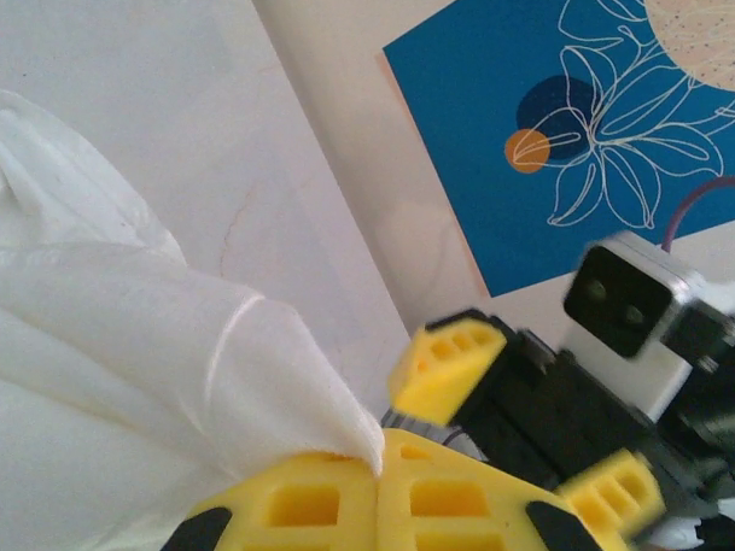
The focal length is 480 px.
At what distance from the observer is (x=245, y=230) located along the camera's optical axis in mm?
516

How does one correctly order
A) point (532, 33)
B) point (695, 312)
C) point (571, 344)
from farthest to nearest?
point (532, 33)
point (571, 344)
point (695, 312)

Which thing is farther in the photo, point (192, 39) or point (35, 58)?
point (192, 39)

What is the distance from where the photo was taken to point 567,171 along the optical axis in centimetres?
65.3

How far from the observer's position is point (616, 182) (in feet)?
2.077

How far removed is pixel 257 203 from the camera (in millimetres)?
549

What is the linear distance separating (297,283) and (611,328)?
40.6 centimetres

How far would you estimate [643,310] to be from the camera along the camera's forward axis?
18.9cm

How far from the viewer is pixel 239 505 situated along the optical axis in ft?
0.211

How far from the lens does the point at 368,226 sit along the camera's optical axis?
2.619 feet

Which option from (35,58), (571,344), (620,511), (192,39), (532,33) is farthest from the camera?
(532,33)

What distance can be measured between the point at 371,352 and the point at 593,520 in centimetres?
49.4

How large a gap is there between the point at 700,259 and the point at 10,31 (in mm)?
779

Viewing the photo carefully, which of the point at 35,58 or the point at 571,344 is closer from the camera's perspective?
the point at 571,344

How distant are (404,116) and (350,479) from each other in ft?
2.315

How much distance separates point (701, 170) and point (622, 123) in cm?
11.4

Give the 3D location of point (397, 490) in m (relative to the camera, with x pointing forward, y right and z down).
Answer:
(0.068, 0.004, 0.031)

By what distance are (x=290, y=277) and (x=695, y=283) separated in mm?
432

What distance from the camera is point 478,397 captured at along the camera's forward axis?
24.2 centimetres

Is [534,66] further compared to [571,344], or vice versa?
[534,66]

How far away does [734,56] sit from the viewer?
1.792 feet

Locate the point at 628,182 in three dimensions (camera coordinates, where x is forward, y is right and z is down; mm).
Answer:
(627, 348, -124)

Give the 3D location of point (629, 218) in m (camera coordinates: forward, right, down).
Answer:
(0.639, 0.356, -0.077)
